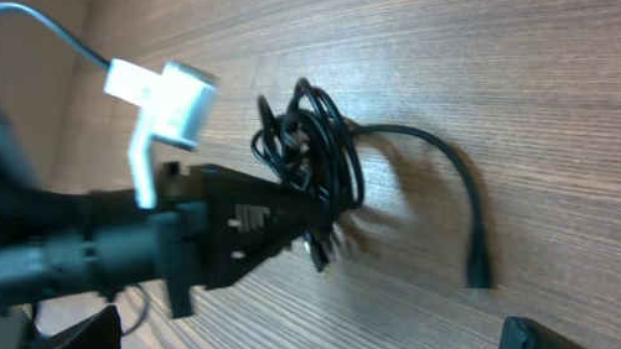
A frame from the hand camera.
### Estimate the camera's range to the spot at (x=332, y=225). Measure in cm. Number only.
33.0

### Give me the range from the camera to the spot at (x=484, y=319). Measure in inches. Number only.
9.8

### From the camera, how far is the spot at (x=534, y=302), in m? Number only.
0.231

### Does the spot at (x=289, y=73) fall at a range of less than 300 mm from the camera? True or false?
False.

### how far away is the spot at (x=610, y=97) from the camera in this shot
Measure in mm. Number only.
226

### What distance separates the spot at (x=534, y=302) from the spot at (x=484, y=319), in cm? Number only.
3.3

